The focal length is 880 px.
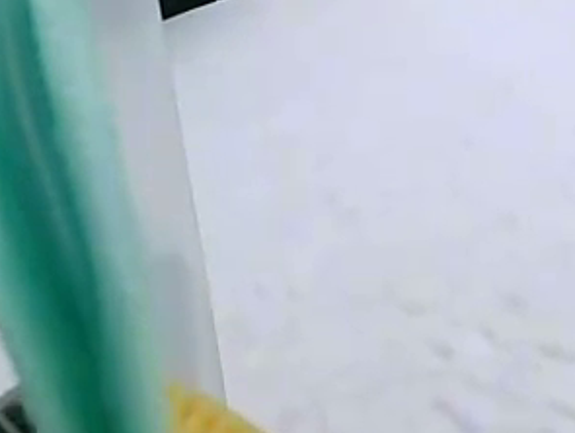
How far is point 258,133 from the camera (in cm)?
42.3

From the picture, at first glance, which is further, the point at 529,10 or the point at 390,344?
the point at 529,10

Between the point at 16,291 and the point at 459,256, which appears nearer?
the point at 16,291

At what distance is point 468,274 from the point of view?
13.63 inches

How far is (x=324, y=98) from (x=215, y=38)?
0.294 ft

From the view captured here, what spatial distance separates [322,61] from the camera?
1.519 feet

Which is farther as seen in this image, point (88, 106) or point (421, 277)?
point (421, 277)

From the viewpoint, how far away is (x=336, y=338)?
0.33 meters

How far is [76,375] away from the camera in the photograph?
0.370 feet

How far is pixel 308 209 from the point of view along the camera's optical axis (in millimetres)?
380

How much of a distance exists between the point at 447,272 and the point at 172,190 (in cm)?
12.7

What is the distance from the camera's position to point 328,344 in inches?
12.84

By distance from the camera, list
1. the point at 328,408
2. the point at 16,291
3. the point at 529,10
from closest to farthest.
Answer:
the point at 16,291 < the point at 328,408 < the point at 529,10

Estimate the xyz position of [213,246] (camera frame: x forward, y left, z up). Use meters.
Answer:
(0.368, 0.031, -0.013)

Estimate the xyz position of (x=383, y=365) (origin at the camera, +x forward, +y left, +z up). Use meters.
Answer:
(0.317, -0.033, -0.052)

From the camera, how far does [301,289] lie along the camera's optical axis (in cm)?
34.6

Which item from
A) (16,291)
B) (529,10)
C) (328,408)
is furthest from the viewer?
(529,10)

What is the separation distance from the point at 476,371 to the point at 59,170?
0.23 m

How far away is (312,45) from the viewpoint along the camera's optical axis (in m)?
0.47

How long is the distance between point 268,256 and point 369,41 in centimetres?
16.3

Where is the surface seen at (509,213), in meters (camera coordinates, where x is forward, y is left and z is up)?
(0.370, -0.087, 0.001)

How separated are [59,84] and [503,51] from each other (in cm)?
37.3

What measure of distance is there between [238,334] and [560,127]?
0.18 meters
